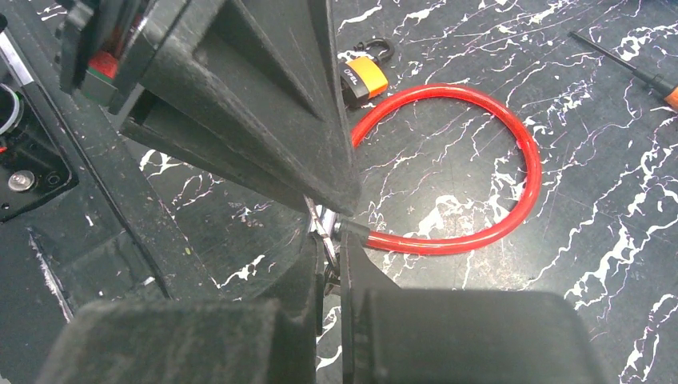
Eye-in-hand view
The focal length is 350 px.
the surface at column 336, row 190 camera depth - 12.2 cm
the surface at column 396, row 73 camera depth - 37.0 cm
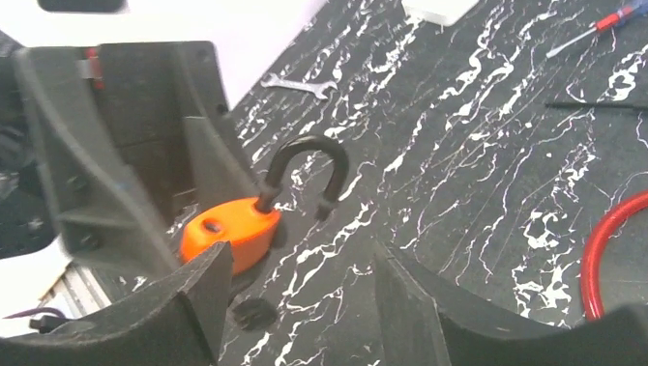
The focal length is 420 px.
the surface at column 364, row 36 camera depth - 72.9 cm
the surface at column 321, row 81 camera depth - 70.8 cm
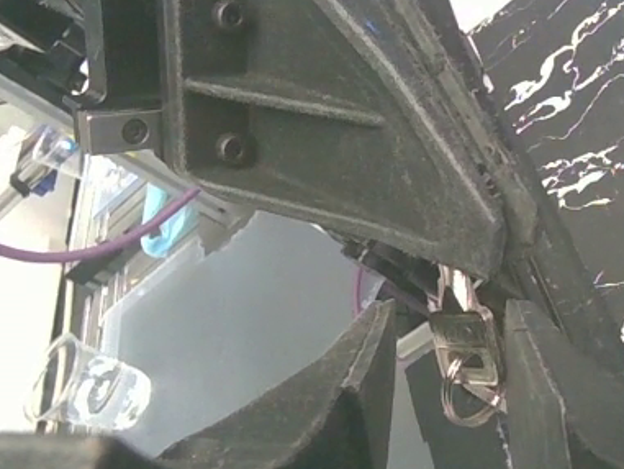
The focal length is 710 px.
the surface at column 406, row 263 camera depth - 44.2 cm
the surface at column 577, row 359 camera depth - 10.0 cm
